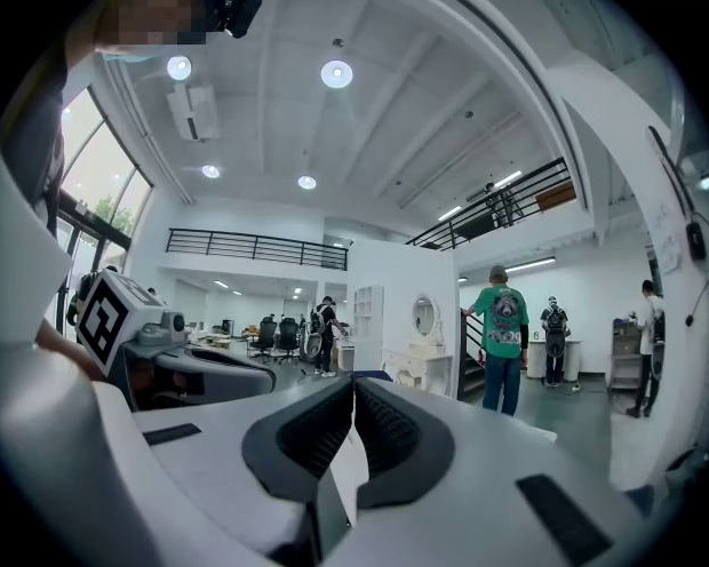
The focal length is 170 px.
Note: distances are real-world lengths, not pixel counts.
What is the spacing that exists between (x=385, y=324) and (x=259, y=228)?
15.511 feet

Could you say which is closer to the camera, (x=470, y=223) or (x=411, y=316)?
(x=411, y=316)

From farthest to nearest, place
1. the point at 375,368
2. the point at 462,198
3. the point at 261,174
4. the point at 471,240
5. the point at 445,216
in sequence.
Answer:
the point at 445,216, the point at 462,198, the point at 261,174, the point at 471,240, the point at 375,368

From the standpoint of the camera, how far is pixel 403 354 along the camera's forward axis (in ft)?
6.82

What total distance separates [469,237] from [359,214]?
381.7cm

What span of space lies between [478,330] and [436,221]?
5.92 meters

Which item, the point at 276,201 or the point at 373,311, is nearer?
the point at 373,311

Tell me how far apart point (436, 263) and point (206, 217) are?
641.6 centimetres

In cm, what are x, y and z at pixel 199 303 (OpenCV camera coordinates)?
(-712.0, 88.0, 633.9)

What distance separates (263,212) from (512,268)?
701.5 cm

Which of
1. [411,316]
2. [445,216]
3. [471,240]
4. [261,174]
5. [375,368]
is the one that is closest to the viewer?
[411,316]

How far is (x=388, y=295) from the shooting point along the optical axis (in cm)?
326.2

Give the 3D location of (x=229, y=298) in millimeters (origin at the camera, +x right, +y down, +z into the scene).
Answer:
(-5890, 700, 7073)

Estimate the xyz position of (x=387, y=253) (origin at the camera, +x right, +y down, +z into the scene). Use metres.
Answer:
(0.664, -0.620, 3.454)

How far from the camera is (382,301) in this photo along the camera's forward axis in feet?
11.14

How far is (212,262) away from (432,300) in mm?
5590

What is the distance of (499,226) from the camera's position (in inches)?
114.24

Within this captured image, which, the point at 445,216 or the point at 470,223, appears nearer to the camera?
the point at 470,223

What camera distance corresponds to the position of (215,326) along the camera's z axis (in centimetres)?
674.3

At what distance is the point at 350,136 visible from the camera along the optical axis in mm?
3956

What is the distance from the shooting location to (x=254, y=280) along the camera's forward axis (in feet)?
16.58

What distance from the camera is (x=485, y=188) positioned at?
4947 mm

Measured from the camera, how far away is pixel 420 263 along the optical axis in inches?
101.01
